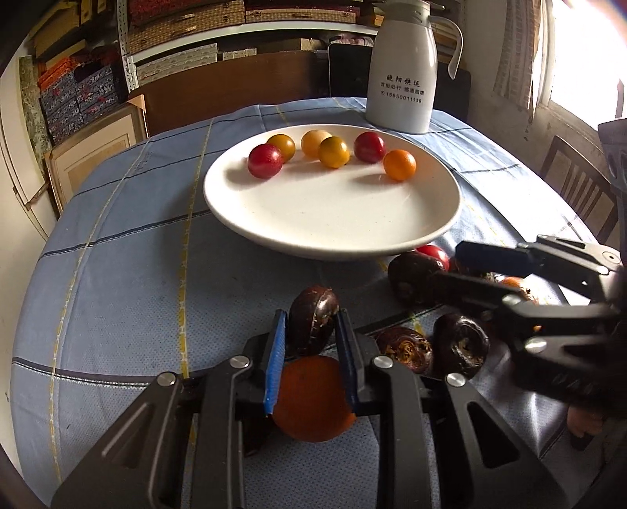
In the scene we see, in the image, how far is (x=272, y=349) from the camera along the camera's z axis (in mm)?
88

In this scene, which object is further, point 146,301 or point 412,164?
point 412,164

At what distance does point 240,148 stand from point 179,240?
136mm

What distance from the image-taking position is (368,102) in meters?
0.409

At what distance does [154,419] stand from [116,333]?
0.145 meters

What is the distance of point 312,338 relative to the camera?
114mm

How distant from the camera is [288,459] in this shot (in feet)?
0.316

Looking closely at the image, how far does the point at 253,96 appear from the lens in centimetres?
90.1

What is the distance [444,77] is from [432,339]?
4.822 ft

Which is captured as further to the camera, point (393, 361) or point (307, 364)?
point (307, 364)

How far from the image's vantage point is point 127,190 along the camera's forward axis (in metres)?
0.278

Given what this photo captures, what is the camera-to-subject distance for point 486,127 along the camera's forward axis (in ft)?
3.371

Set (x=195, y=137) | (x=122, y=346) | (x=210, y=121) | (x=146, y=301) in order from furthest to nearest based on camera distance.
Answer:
1. (x=210, y=121)
2. (x=195, y=137)
3. (x=146, y=301)
4. (x=122, y=346)

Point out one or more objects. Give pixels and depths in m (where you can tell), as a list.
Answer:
- dark brown water chestnut [314,319]
- white ceramic plate [333,219]: 0.208 m

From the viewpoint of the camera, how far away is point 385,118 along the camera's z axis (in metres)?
0.396

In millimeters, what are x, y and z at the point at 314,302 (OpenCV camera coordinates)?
(2, 22, 118)

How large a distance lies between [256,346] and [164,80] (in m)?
1.200

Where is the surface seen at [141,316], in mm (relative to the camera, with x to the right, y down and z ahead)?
(-133, 46, 152)
